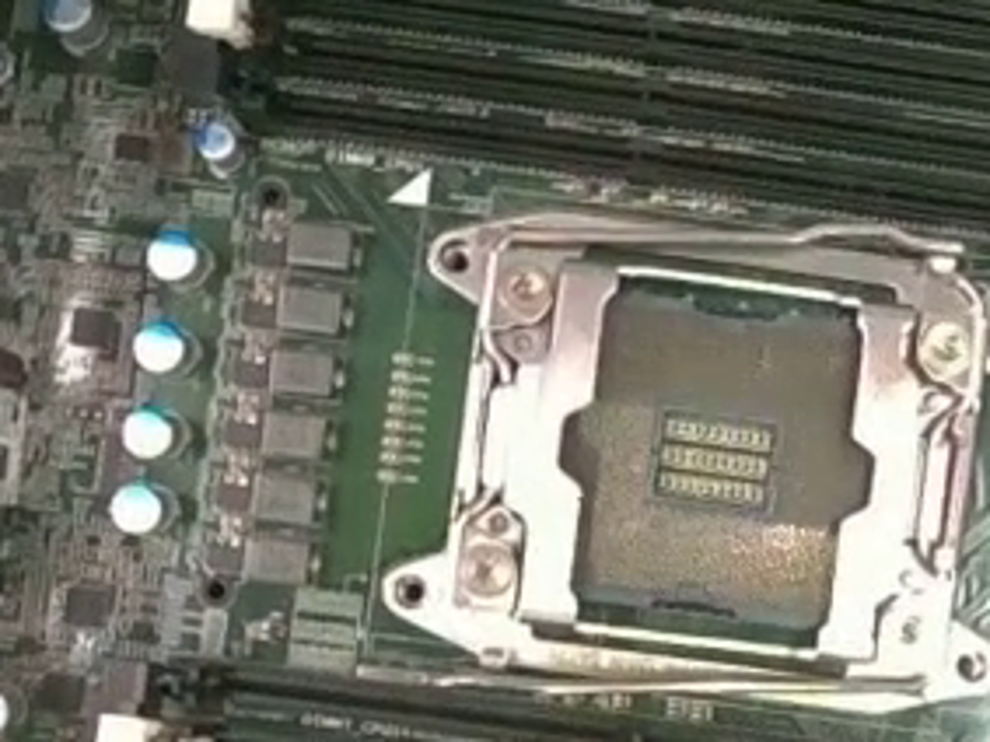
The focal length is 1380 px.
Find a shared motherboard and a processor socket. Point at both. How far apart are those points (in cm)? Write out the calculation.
Shared motherboard: at (603, 467), depth ~ 22.7 cm
Processor socket: at (715, 474), depth ~ 22.8 cm
Difference across the image ~ 1.9 cm
Depth difference = 22.8 - 22.7 = 0.1 cm
Straight-line distance = sqrt(difference across the image**2 + depth difference**2) = sqrt(1.9**2 + 0.1**2) = 1.9 cm
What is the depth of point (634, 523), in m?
0.23
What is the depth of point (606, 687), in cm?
22.0
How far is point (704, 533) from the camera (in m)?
0.23
